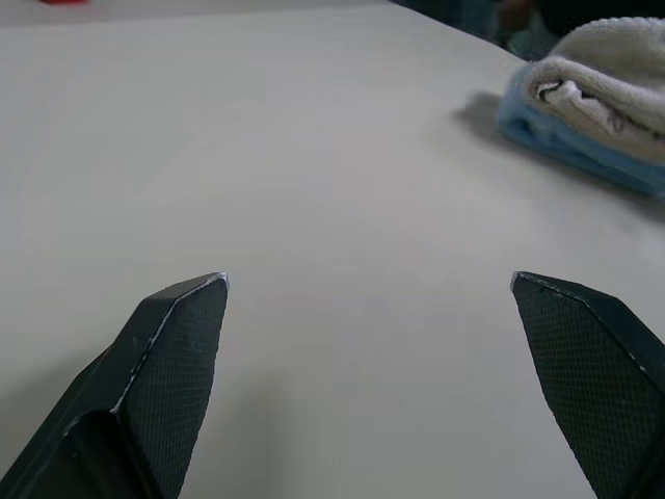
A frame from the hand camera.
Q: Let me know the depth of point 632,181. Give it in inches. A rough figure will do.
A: 13 inches
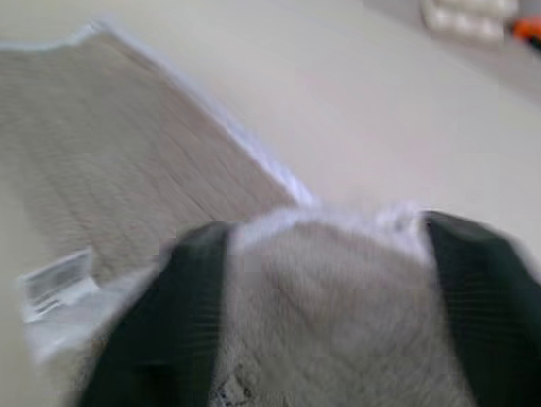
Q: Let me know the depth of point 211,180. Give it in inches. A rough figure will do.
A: 8 inches
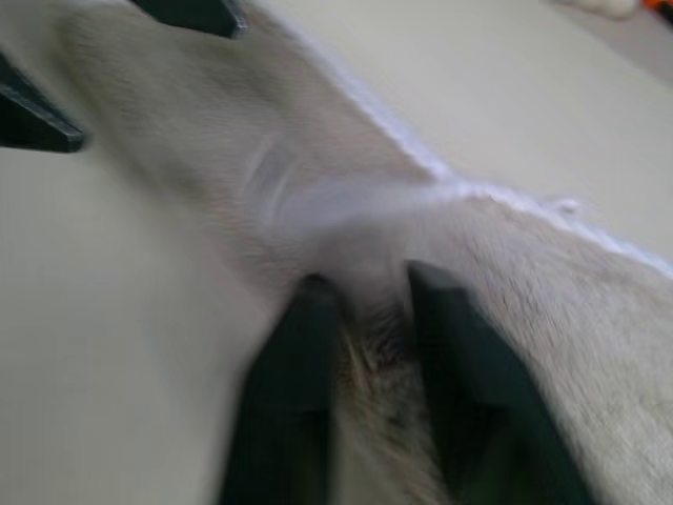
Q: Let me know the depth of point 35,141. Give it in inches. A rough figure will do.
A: 4 inches
